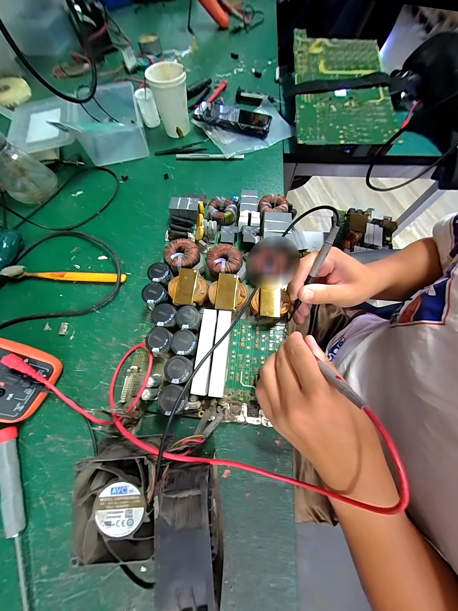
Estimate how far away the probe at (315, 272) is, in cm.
23.2
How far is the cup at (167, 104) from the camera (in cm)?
40.1
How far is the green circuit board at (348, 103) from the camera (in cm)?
43.5
